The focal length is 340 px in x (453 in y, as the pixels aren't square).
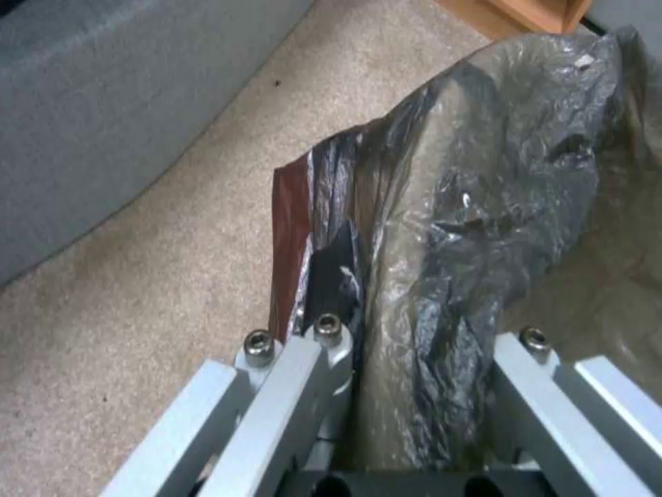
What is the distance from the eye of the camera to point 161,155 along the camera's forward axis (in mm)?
415

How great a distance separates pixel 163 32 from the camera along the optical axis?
0.32 metres

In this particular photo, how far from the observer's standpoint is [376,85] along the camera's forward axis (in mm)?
599

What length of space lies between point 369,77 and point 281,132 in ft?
0.65

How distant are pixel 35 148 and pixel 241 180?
218 millimetres

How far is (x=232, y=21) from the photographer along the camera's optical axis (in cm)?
39.3

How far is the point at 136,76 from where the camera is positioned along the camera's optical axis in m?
0.32

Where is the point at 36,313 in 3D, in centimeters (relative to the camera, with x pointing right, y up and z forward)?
(-30.5, -5.0, 34.3)

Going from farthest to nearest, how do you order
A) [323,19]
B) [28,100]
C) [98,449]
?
[323,19] → [98,449] → [28,100]

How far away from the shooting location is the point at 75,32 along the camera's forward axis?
0.26 m

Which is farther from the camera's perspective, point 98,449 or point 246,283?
point 246,283

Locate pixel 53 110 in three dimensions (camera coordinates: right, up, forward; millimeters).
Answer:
(-233, 87, 279)

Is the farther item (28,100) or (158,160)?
(158,160)

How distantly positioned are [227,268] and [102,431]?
173 mm

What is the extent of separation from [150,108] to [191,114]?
67mm

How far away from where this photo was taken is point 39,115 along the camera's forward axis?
274 millimetres

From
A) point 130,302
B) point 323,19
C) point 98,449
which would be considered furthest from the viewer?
point 323,19

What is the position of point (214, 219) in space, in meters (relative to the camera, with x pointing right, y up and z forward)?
(-0.149, 0.028, 0.429)

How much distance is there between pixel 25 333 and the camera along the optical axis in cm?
33.5

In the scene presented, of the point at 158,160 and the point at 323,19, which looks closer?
the point at 158,160

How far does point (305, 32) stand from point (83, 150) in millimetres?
416

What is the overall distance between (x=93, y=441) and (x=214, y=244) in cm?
19.2

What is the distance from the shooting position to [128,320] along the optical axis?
360 mm
